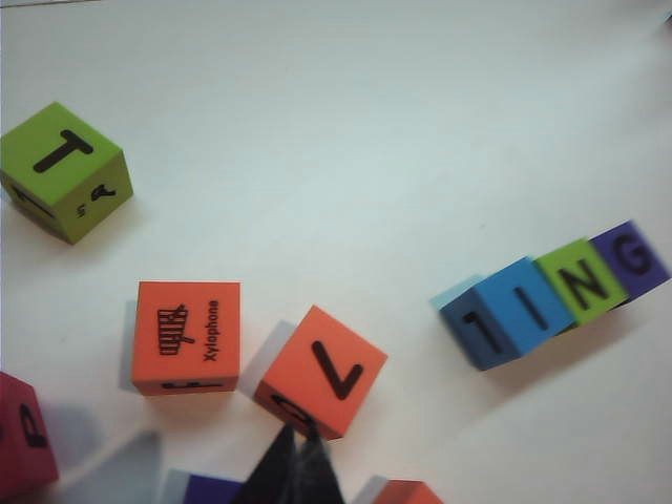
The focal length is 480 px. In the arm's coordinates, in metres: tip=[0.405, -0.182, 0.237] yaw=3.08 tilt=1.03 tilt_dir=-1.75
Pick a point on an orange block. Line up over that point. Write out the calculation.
Orange block: at (187, 320)
Where the gripper would land: (253, 492)
Offset right in the picture ≈ -0.045 m
Offset up in the picture ≈ 0.075 m
Picture right, in the arm's axes = (cos(yaw), sin(yaw)) = (cos(3.08), sin(3.08)) = (-0.998, 0.062)
Picture up, in the arm's axes = (-sin(yaw), cos(yaw)) = (-0.062, -0.998)
Move = offset right × picture right + offset up × picture up = -0.045 × (-0.998, 0.062) + 0.075 × (-0.062, -0.998) = (0.040, -0.078) m
Target = tip + move = (0.405, -0.182) + (0.040, -0.078) = (0.445, -0.260) m
Length of the move = √(0.040² + (-0.078)²) = 0.088 m
Lined up already (within 0.02 m)? 0.088 ≥ 0.02, so no
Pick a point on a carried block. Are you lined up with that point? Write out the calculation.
Carried block: at (64, 172)
Where the gripper would land: (253, 492)
Offset right in the picture ≈ -0.121 m
Offset up in the picture ≈ 0.150 m
Picture right, in the arm's axes = (cos(yaw), sin(yaw)) = (cos(3.08), sin(3.08)) = (-0.998, 0.062)
Picture up, in the arm's axes = (-sin(yaw), cos(yaw)) = (-0.062, -0.998)
Move = offset right × picture right + offset up × picture up = -0.121 × (-0.998, 0.062) + 0.150 × (-0.062, -0.998) = (0.111, -0.157) m
Target = tip + move = (0.405, -0.182) + (0.111, -0.157) = (0.516, -0.339) m
Length of the move = √(0.111² + (-0.157)²) = 0.192 m
Lined up (within 0.02 m)? 0.192 ≥ 0.02, so no
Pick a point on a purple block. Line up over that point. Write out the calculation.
Purple block: at (622, 246)
Where the gripper would land: (253, 492)
Offset right in the picture ≈ 0.241 m
Offset up in the picture ≈ 0.162 m
Picture right, in the arm's axes = (cos(yaw), sin(yaw)) = (cos(3.08), sin(3.08)) = (-0.998, 0.062)
Picture up, in the arm's axes = (-sin(yaw), cos(yaw)) = (-0.062, -0.998)
Move = offset right × picture right + offset up × picture up = 0.241 × (-0.998, 0.062) + 0.162 × (-0.062, -0.998) = (-0.251, -0.147) m
Target = tip + move = (0.405, -0.182) + (-0.251, -0.147) = (0.154, -0.329) m
Length of the move = √((-0.251)² + (-0.147)²) = 0.291 m
Lined up already (within 0.02 m)? 0.291 ≥ 0.02, so no
